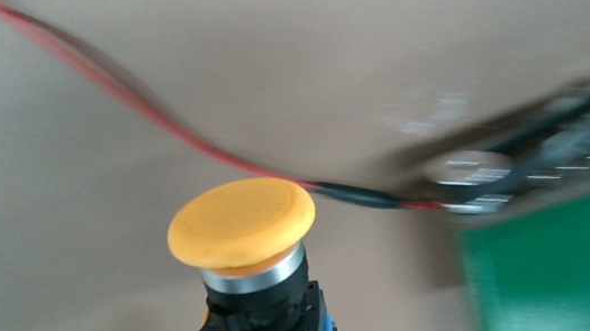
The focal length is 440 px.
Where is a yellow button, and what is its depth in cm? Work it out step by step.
Location: (241, 224)
Edge pixels: (167, 240), (314, 211)
Span in pixels = √((314 − 167)² + (240 − 211)²) = 150 px
True span ≈ 3.8 cm
Depth = focal length × true span ÷ span in pixels = 440 × 3.8 ÷ 150 = 11.1 cm
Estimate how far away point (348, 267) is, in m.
0.29
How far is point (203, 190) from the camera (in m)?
0.26
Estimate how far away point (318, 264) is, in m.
0.29
